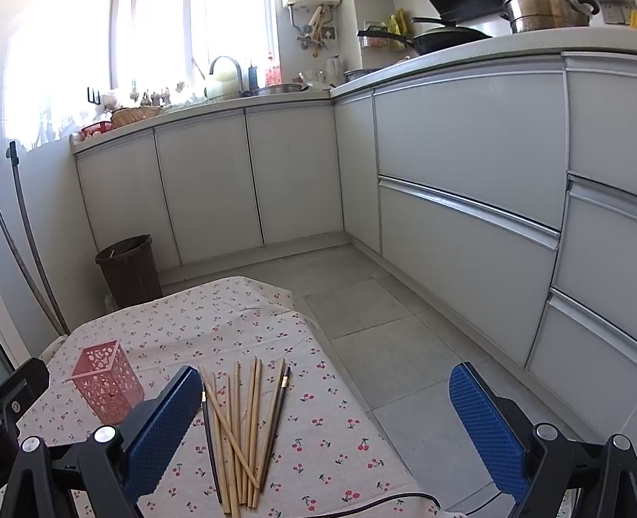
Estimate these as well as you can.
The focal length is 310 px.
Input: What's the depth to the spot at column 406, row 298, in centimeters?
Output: 106.5
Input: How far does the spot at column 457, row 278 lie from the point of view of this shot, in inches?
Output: 30.4
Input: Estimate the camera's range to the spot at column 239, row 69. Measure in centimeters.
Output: 144.8
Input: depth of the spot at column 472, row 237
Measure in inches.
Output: 26.7
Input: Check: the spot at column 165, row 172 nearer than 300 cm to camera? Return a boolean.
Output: True
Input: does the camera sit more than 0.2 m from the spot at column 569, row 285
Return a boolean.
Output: True
